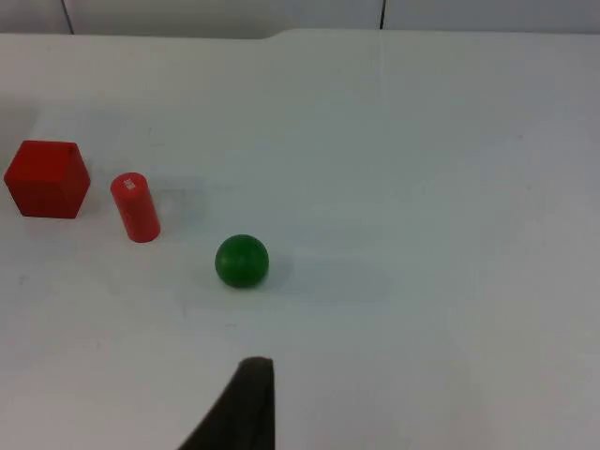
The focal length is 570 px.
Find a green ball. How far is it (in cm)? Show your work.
Position in the image: (242, 257)
Edges: (215, 261), (268, 261)
Apparent span = 268 − 215 = 53 px
Physical span ≈ 4.3 cm
Depth = focal length × physical span / apparent span = 570 × 4.3 / 53 = 46.2 cm
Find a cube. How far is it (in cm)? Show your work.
Position in the image: (47, 178)
Edges: (45, 217), (48, 141)
Apparent span = √((48 − 45)² + (217 − 141)²) = 76 px
Physical span ≈ 6.8 cm
Depth = focal length × physical span / apparent span = 570 × 6.8 / 76 = 51.0 cm
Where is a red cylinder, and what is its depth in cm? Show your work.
Position in the image: (129, 189)
Edges: (124, 173), (147, 241)
Apparent span = √((147 − 124)² + (241 − 173)²) = 72 px
Physical span ≈ 6.4 cm
Depth = focal length × physical span / apparent span = 570 × 6.4 / 72 = 50.7 cm
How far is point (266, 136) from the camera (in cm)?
59.7
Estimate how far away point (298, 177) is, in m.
0.558
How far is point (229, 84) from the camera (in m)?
0.654
